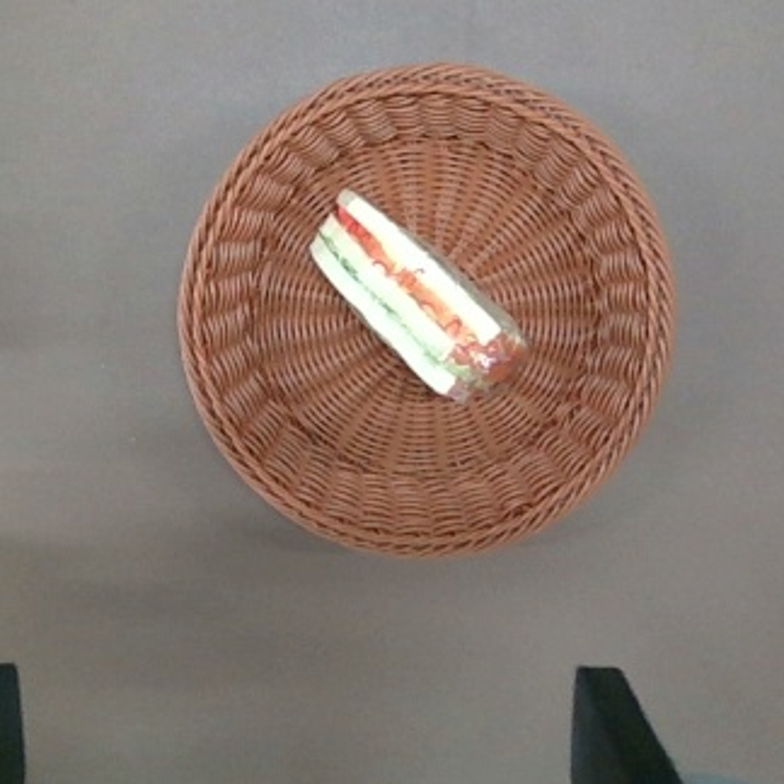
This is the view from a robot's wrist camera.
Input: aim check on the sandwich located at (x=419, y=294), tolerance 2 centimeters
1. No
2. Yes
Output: 1. No
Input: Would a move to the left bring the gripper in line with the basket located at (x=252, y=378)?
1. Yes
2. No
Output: 1. Yes
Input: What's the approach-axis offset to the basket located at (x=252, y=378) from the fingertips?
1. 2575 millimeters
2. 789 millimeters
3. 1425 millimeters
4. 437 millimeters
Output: 4. 437 millimeters
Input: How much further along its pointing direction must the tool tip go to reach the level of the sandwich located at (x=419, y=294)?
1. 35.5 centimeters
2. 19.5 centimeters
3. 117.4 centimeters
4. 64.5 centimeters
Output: 1. 35.5 centimeters
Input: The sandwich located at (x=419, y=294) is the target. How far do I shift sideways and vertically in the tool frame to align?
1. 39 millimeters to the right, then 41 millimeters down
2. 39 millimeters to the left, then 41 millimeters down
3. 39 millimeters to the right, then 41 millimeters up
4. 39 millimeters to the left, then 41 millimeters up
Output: 3. 39 millimeters to the right, then 41 millimeters up
